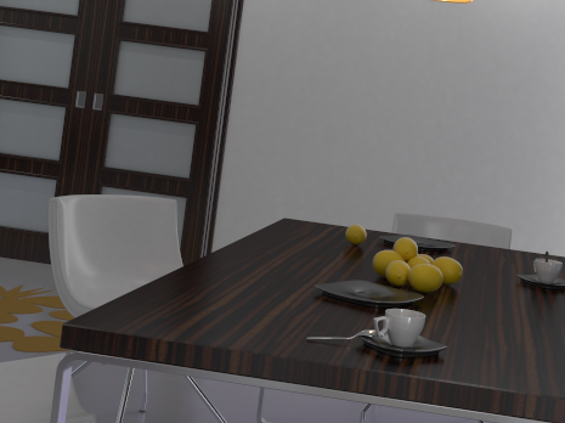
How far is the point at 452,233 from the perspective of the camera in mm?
4555

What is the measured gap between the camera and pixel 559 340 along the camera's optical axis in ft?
7.89

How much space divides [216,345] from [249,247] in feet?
4.05

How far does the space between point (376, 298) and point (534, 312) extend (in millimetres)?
424

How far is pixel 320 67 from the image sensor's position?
6451 mm

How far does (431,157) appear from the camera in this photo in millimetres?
6365

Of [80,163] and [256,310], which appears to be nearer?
[256,310]

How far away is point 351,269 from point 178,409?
4.77 ft

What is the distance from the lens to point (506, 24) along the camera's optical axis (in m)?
6.21

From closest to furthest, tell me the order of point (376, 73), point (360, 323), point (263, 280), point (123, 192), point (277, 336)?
point (277, 336)
point (360, 323)
point (263, 280)
point (376, 73)
point (123, 192)

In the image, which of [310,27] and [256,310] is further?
[310,27]

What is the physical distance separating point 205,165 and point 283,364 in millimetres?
4708

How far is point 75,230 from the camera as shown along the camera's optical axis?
3.84 m

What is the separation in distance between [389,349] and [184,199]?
4.72 m

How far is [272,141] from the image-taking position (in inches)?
258

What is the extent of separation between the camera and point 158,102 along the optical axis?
6.69 meters

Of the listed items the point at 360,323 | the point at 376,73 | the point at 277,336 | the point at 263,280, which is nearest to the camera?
the point at 277,336

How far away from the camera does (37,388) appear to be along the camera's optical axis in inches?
108

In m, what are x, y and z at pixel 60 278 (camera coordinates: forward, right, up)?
(3.73, -0.73, -0.22)

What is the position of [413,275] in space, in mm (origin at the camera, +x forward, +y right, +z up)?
(2791, 339, -165)

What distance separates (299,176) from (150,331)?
4.47 metres

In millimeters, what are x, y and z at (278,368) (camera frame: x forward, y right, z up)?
(2017, -4, -285)

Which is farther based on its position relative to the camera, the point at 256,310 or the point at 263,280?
the point at 263,280
